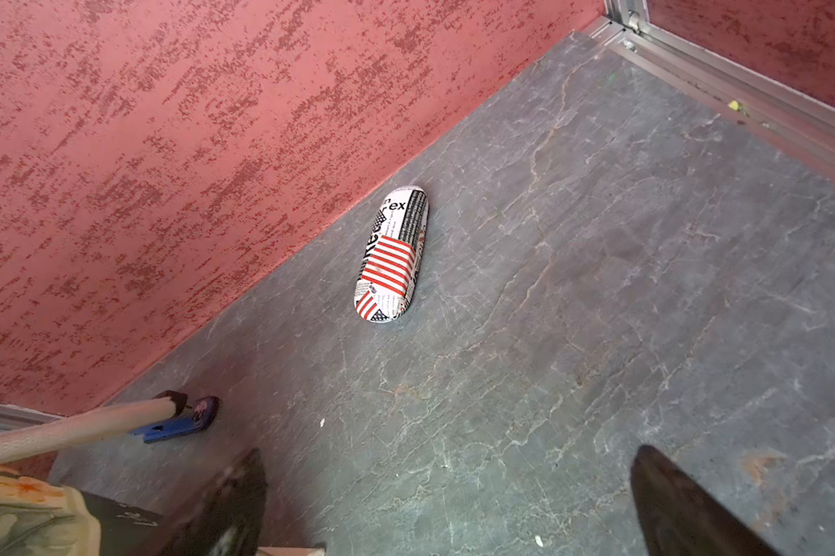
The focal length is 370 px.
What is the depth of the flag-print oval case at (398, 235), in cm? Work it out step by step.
True span ≈ 15.3 cm
Opposite edges: (376, 322), (411, 186)
Span in pixels = sqrt((411 - 376)^2 + (322 - 186)^2) = 140 px
Depth = focal length * true span / span in pixels = 370 * 15.3 / 140 = 40.4 cm
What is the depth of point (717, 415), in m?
0.216
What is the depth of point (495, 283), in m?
0.347
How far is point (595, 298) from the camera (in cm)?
28.8
